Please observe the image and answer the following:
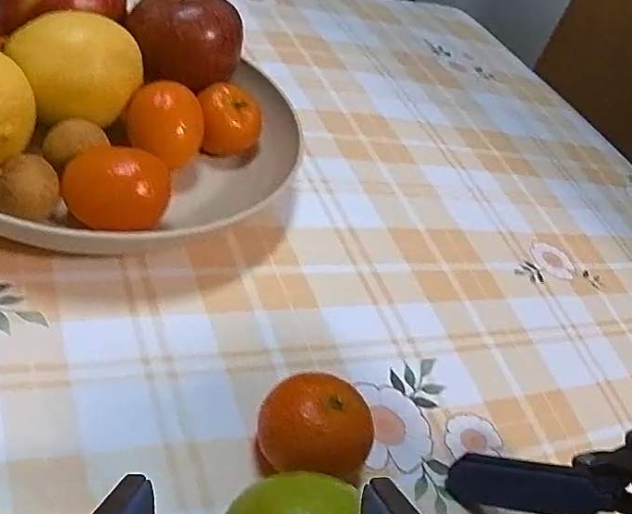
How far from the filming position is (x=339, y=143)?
0.391 meters

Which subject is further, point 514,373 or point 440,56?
point 440,56

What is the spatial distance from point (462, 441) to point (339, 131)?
20.5 cm

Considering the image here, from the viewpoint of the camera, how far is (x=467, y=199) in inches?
15.51

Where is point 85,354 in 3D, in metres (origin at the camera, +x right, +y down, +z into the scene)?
(-0.081, 0.033, 0.231)

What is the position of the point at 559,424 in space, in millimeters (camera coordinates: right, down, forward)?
(109, 72, 287)

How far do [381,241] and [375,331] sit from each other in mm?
61

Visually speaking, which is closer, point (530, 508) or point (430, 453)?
point (530, 508)

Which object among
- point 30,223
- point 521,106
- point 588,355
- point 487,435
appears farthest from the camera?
point 521,106

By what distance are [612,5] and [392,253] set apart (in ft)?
2.214

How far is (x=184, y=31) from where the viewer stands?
316 millimetres

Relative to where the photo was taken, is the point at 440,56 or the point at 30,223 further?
the point at 440,56

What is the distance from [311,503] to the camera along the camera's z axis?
0.553ft

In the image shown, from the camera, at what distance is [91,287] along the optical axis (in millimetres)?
254

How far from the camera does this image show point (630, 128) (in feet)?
2.837

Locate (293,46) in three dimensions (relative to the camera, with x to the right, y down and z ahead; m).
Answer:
(-0.014, -0.148, 0.470)

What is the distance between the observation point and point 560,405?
296 mm

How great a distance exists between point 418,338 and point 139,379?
0.405ft

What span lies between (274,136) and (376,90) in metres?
0.146

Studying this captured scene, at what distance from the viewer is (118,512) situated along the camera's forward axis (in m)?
0.114

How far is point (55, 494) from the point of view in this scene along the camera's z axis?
7.48 inches

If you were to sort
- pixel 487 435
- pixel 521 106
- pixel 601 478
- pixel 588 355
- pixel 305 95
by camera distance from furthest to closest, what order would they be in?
pixel 521 106
pixel 305 95
pixel 588 355
pixel 487 435
pixel 601 478

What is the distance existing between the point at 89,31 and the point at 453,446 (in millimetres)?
231
